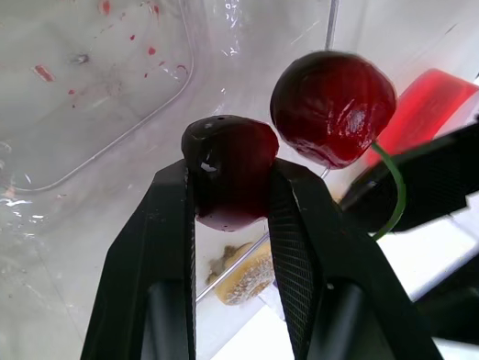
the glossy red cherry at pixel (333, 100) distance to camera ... 9 cm
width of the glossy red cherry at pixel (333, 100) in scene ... 3 cm
